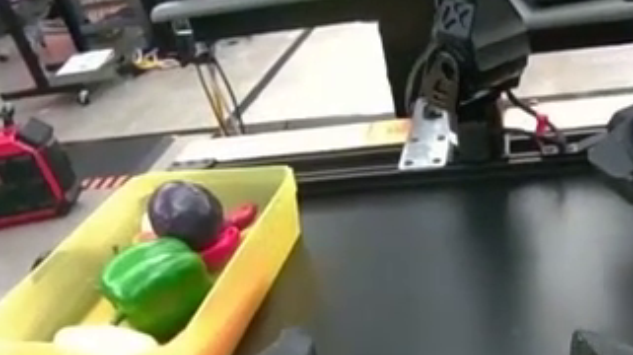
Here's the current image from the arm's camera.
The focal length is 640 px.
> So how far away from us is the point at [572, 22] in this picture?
34.4 inches
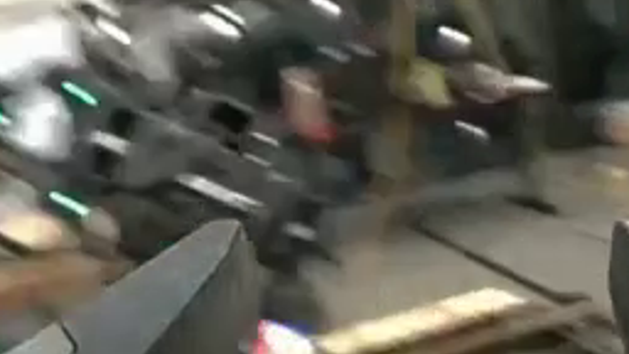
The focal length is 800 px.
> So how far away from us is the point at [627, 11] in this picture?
188.8 inches
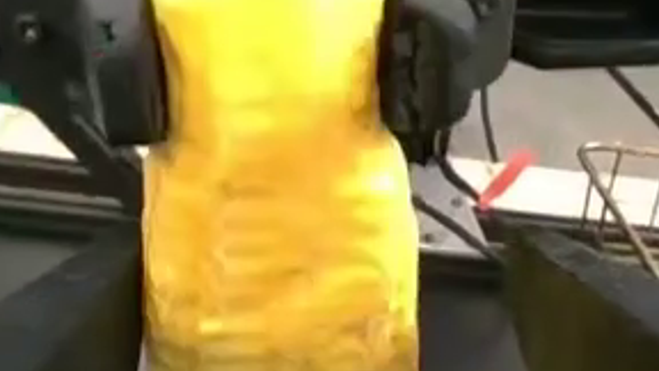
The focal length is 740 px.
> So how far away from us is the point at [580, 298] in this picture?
3.5 inches
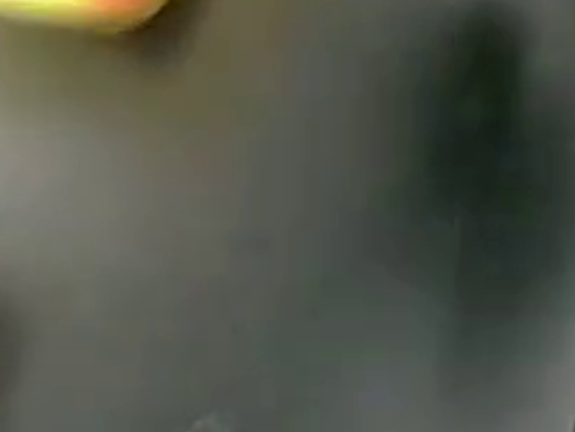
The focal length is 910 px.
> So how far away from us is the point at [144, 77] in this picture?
15.5 inches
